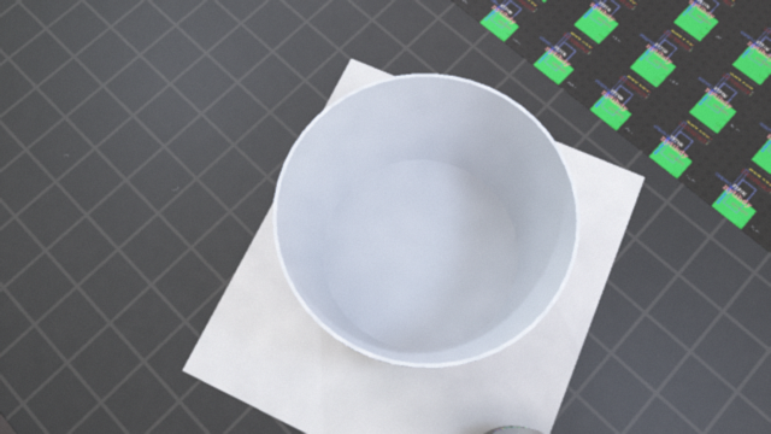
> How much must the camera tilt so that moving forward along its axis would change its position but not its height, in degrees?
roughly 73 degrees
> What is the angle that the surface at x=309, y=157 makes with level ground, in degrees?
roughly 86 degrees
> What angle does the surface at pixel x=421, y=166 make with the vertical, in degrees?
roughly 90 degrees
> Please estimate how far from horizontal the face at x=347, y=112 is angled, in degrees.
roughly 87 degrees
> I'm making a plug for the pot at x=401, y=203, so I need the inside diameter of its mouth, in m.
roughly 0.19 meters
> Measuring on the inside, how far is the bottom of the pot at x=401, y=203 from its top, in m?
roughly 0.11 meters
